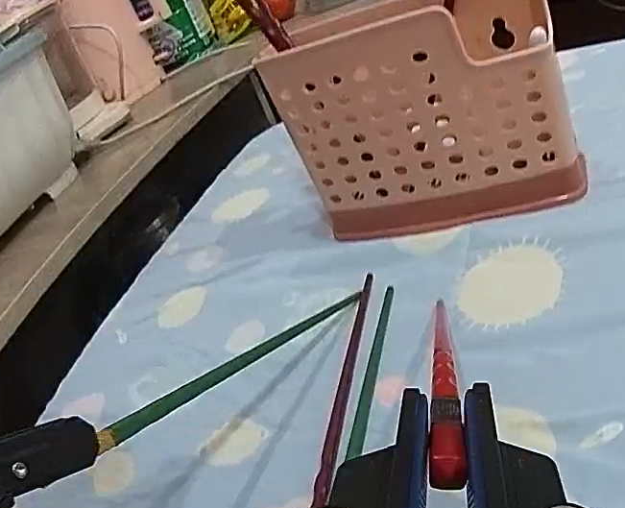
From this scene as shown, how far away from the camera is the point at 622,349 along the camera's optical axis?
0.249 metres

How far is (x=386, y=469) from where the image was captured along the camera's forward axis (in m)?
0.092

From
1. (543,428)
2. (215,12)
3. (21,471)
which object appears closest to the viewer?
(21,471)

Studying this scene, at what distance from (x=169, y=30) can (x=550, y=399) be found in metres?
0.962

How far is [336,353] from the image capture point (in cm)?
34.1

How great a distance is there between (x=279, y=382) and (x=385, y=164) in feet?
0.507

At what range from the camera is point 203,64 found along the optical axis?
91.9cm

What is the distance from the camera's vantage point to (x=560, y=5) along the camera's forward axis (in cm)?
76.8

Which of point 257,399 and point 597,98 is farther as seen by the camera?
point 597,98

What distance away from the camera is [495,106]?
1.099ft

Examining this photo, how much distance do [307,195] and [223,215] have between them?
3.78 inches

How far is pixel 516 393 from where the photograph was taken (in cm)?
26.0

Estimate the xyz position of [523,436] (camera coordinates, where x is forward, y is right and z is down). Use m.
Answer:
(0.240, 0.090, 0.081)

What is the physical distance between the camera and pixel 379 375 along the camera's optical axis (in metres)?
0.311

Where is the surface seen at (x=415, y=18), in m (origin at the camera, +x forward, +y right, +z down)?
(0.313, 0.053, -0.132)

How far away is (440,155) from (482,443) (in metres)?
0.290

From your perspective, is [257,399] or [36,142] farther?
[36,142]

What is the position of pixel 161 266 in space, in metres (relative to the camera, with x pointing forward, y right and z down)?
(0.538, -0.140, 0.011)

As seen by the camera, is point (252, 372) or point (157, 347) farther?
point (157, 347)

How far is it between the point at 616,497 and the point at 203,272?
373mm

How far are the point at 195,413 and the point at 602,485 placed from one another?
9.48 inches

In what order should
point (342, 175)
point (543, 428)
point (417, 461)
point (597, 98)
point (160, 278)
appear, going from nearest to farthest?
point (417, 461)
point (543, 428)
point (342, 175)
point (597, 98)
point (160, 278)

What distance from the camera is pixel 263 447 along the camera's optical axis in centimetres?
30.8
